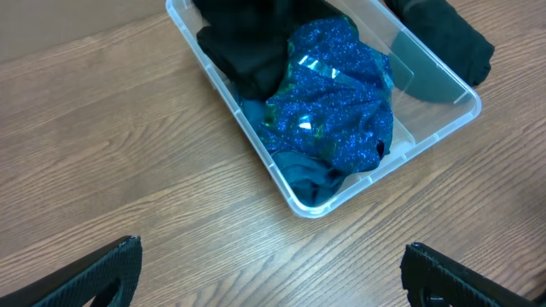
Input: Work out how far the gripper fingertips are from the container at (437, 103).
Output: 38.8 cm
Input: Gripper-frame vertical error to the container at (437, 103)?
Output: down: 3.5 cm
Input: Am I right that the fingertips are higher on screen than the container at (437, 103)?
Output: no
